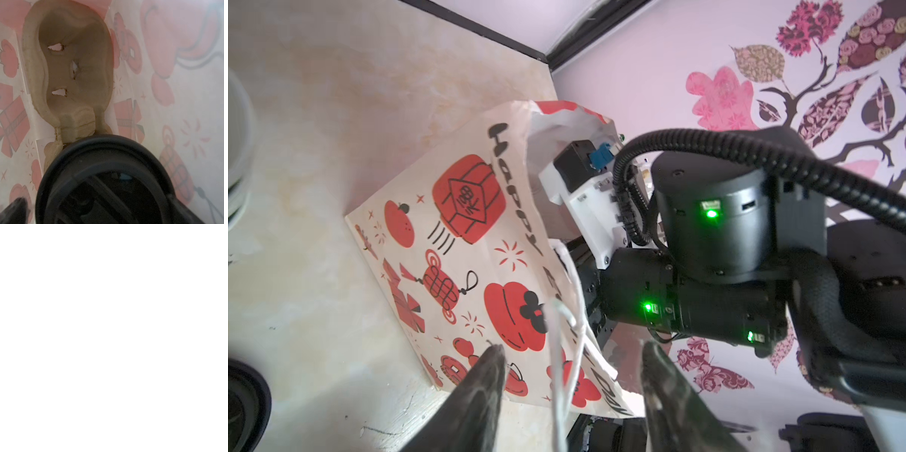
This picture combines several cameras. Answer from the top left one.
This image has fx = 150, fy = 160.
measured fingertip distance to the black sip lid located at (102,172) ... 1 inch
